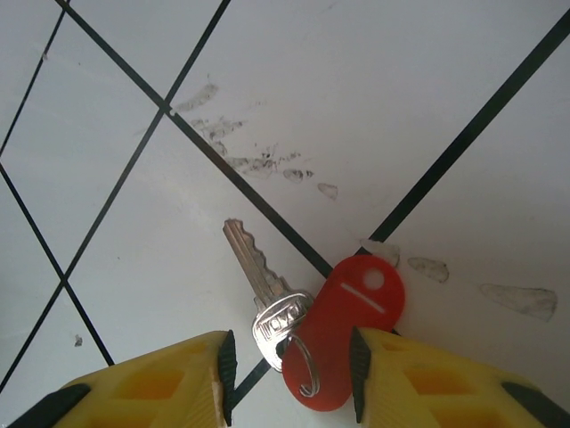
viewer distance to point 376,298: 9.6 centimeters
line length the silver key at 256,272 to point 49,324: 12.8 centimeters
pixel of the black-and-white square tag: No black-and-white square tag in view
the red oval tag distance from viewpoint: 9.7 centimeters
